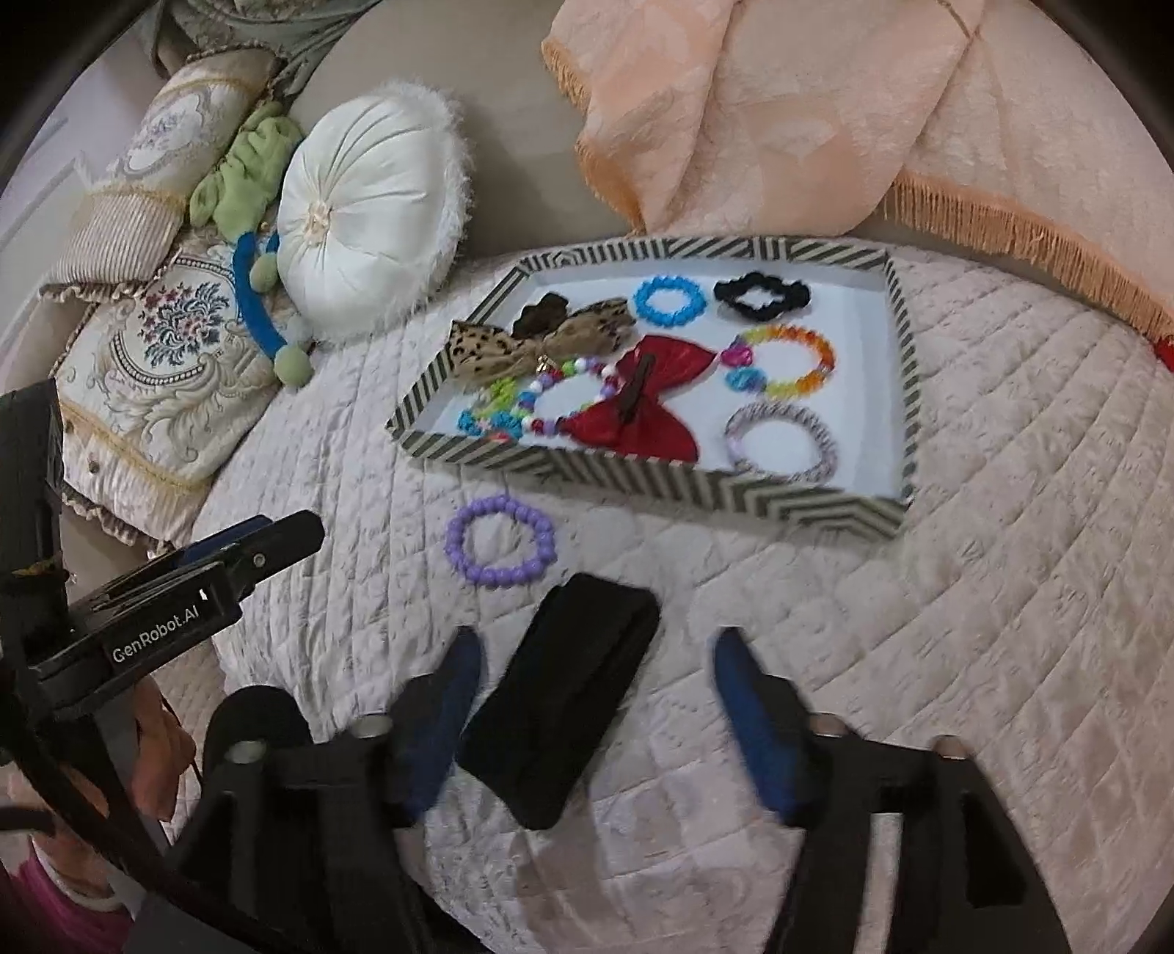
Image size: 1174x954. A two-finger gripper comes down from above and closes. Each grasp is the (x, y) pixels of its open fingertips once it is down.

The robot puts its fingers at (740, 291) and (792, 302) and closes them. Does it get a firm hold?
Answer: No

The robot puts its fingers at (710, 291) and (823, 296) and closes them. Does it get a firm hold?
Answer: Yes

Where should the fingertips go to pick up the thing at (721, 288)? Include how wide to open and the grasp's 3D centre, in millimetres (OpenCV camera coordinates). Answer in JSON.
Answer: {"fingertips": [[704, 305], [822, 299]], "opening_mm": 90, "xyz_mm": [126, -160, 287]}

